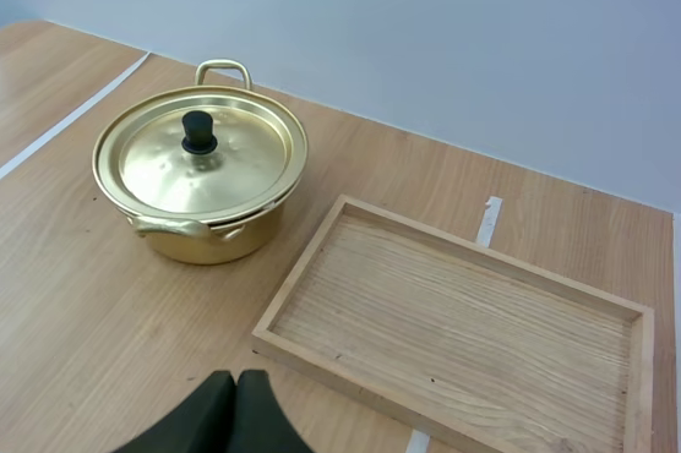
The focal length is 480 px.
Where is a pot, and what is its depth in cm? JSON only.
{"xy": [200, 165], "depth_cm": 36.4}
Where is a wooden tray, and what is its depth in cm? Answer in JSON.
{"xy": [507, 359], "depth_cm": 34.5}
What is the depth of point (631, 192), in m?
0.457
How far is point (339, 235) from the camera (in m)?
0.414
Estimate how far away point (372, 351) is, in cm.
34.6
